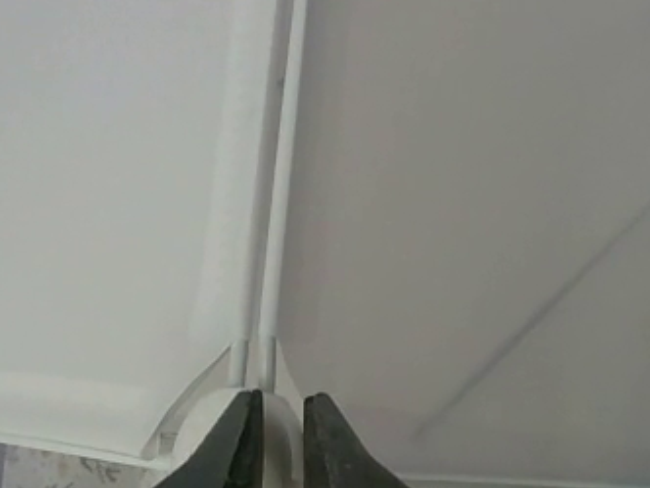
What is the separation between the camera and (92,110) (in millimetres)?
225

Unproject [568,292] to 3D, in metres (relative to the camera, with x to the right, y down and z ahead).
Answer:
(0.087, 0.018, 0.278)

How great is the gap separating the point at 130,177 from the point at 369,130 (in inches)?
2.53

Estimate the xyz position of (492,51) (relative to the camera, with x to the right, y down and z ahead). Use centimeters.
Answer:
(5.2, -6.0, 24.9)

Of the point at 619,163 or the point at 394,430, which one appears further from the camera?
the point at 619,163

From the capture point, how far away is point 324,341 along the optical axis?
0.174 m

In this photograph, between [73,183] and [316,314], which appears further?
[73,183]

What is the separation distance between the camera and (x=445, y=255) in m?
0.217

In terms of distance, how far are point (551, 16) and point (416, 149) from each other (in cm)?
11.0

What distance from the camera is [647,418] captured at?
33.6 cm

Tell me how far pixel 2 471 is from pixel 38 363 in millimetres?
747

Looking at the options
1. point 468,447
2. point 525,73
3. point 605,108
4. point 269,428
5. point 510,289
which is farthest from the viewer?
point 605,108

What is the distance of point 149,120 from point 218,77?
1.05 inches

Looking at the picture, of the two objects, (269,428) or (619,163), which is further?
(619,163)

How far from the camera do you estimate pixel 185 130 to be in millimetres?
193

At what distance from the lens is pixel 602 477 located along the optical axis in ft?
0.963

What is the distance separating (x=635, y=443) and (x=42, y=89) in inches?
10.70

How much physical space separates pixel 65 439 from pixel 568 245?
0.186 meters

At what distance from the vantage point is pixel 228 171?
17.7cm

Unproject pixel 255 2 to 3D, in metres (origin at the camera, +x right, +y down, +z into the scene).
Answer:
(-0.017, -0.057, 0.187)

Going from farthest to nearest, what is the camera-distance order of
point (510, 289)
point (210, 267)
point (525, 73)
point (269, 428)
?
point (525, 73)
point (510, 289)
point (210, 267)
point (269, 428)

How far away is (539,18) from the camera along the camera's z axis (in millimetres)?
278

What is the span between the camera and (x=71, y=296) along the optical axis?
0.209 meters
